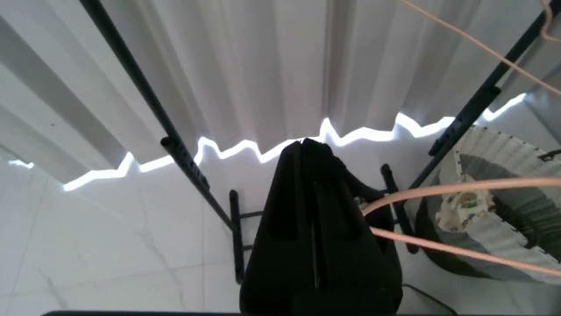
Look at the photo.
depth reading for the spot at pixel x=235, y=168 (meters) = 1.36
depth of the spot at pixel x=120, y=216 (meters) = 1.27
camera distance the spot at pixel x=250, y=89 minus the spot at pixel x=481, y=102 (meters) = 0.46
